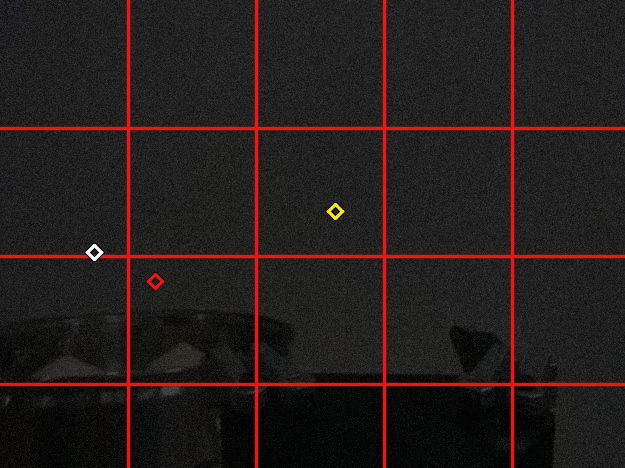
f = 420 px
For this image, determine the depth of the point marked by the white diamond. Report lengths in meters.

0.827

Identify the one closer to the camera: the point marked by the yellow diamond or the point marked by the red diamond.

point marked by the yellow diamond

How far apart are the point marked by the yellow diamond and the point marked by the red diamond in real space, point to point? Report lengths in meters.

0.355

